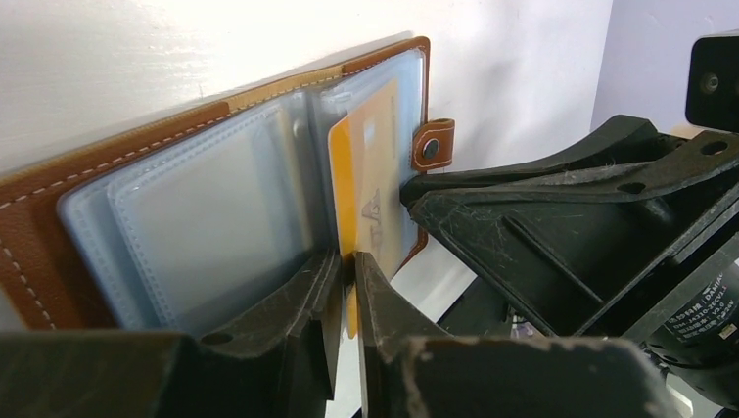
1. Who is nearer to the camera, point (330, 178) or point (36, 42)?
In this photo, of point (330, 178) and point (36, 42), the one closer to the camera is point (36, 42).
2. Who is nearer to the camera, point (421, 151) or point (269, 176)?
In this photo, of point (421, 151) and point (269, 176), the one closer to the camera is point (269, 176).
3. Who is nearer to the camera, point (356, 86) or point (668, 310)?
In this photo, of point (356, 86) and point (668, 310), the one closer to the camera is point (356, 86).
